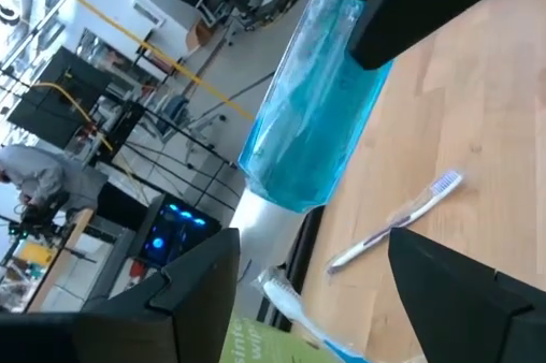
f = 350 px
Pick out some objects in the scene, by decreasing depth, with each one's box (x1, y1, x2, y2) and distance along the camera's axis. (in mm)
black monitor: [8, 47, 111, 148]; 2226 mm
yellow box: [15, 241, 57, 267]; 2191 mm
wrapped toothbrush: [327, 170, 463, 274]; 356 mm

